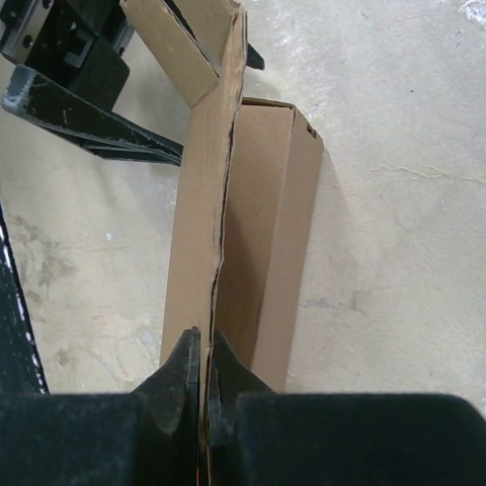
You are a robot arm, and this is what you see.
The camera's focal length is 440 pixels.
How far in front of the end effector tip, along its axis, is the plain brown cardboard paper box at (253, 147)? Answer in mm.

81 millimetres.

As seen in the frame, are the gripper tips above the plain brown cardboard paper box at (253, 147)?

No.

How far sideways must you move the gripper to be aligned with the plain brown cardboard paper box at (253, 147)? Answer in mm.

21 millimetres to the right.

